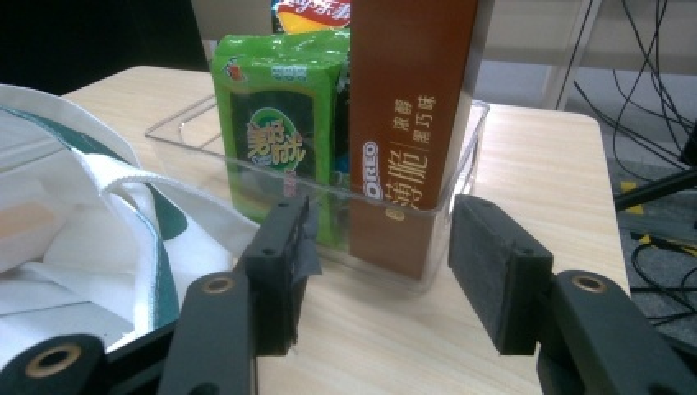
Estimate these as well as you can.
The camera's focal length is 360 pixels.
Input: Can you tell if the spot at pixel (262,122) is more than 40 cm away from the camera?
Output: no
Input: what depth is the spot at pixel (666,68) at
In centimeters, please.
Output: 122.7 cm
Input: Say whether the spot at pixel (544,379) is located less than 10 cm from the camera that shot this.
Output: yes
Input: Depth estimate for the spot at pixel (521,61), please. In centimeters, please.
Output: 142.7 cm
Input: dist the spot at pixel (544,379) to the spot at pixel (313,369), in centimeters?
Output: 17.4 cm
Input: Which is closer to the camera if you compare the spot at pixel (546,265) and the spot at pixel (497,178)?
Output: the spot at pixel (546,265)
Input: Could you tell me how far apart the spot at pixel (666,68) and the spot at pixel (497,178) really are, in centimeters?
Output: 136.1 cm
Input: Tell me how far into the scene the spot at pixel (313,369) sits, measured from the camera. In centimeters, please.
Output: 21.7 cm
